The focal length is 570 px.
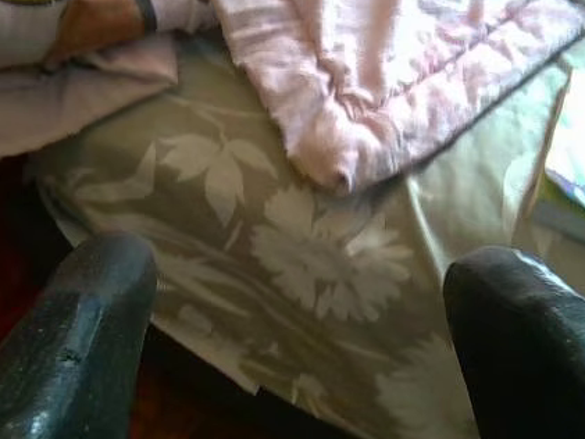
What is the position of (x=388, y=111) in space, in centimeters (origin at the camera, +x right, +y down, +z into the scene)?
(6.2, -7.0, 37.3)

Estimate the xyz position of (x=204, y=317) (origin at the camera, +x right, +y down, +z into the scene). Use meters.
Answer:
(-0.078, 0.087, 0.491)

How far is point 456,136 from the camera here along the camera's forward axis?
392 mm

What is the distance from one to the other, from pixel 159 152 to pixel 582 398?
0.37 meters

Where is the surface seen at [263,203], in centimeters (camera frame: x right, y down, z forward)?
(-2.0, -1.0, 38.1)

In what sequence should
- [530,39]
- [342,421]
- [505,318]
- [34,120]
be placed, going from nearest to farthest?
[505,318] < [34,120] < [530,39] < [342,421]

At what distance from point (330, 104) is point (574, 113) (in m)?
0.17

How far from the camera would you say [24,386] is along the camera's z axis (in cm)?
5.6

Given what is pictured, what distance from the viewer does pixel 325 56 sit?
39.4cm

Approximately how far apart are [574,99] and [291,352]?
0.29 m

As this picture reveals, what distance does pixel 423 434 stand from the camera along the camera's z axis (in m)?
0.44

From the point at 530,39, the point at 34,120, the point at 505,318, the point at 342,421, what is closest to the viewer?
the point at 505,318

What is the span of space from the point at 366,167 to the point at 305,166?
0.127ft

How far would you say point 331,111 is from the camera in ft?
1.22

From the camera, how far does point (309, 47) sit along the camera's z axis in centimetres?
40.0

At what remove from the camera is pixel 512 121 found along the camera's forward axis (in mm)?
404

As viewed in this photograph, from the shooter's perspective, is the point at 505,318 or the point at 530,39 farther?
the point at 530,39

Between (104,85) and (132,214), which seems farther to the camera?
(132,214)

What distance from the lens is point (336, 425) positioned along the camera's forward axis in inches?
20.07

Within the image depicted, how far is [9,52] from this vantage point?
1.192ft

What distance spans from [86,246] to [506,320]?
65 mm

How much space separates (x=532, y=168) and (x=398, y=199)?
0.293ft

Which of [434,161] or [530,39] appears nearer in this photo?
[434,161]
